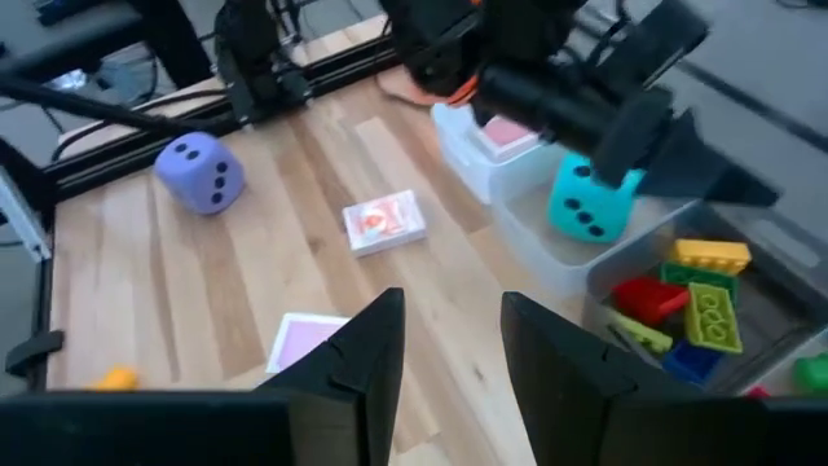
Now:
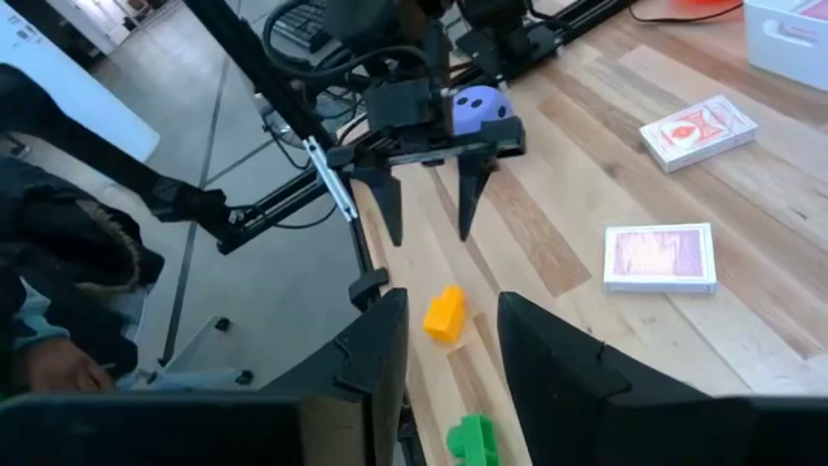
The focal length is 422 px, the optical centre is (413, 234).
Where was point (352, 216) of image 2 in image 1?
[43, 257]
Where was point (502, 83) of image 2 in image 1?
[248, 125]
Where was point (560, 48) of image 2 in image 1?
[311, 100]
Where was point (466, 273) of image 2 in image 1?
[150, 346]
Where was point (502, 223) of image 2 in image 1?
[203, 290]
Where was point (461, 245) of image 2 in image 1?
[154, 312]
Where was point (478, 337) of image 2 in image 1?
hidden
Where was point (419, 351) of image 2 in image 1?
hidden
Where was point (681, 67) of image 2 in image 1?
[398, 149]
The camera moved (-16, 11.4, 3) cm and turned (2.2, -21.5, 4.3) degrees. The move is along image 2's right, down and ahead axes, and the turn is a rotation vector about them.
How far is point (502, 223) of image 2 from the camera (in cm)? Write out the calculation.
Same point in image 1: (203, 290)
Lens distortion: small
With the camera's turn undone = (203, 290) rotated by (-2.2, 21.5, -4.3) degrees = (380, 309)
Disparity in x = 380 - 502 = -122 px
Pixels from centre = 380 - 413 = -33 px
Depth = (focal length × move right - pixels from centre × move ahead) / disparity = (422 × (-16) - (-33) × 3) / (-122) = (-6752 - (-99)) / (-122) = -6653 / (-122) = 54.5 cm
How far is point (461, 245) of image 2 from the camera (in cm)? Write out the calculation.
Same point in image 1: (154, 312)
Lens distortion: small
With the camera's turn undone = (154, 312) rotated by (-2.2, 21.5, -4.3) degrees = (343, 329)
Disparity in x = 343 - 461 = -118 px
Pixels from centre = 343 - 413 = -70 px
Depth = (focal length × move right - pixels from centre × move ahead) / disparity = (422 × (-16) - (-70) × 3) / (-118) = (-6752 - (-210)) / (-118) = -6542 / (-118) = 55.4 cm
